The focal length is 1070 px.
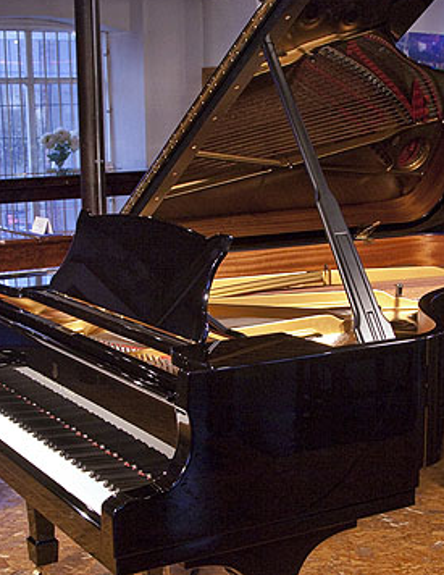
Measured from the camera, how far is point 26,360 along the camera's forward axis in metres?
2.77

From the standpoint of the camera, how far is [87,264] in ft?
9.05

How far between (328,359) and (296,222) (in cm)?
198

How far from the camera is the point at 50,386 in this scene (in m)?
2.64

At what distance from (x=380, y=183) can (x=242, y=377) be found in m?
2.32

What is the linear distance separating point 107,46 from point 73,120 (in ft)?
3.24

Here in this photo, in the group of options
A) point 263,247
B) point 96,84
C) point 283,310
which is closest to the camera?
point 283,310

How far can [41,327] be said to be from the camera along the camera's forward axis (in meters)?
2.62

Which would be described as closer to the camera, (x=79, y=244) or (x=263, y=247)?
(x=79, y=244)

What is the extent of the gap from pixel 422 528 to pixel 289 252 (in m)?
1.11

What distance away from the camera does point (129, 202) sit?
314 cm

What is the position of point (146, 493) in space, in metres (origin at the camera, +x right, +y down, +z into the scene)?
(-0.14, 0.38, 1.96)

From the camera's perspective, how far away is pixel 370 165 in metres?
4.10

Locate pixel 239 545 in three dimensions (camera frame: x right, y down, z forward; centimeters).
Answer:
(3, 50, 205)

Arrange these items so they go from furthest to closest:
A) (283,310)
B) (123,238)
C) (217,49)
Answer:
(217,49), (283,310), (123,238)

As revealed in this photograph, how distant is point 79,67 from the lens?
710 cm

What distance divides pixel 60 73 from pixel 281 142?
10.1 m

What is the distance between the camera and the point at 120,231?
8.74ft

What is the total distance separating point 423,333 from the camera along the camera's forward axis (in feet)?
8.09

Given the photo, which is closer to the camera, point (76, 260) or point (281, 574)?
point (281, 574)

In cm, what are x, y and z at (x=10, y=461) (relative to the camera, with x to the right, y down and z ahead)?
(-48, 39, 240)

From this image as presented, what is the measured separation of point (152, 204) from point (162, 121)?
10.2 metres

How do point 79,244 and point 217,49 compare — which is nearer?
point 79,244
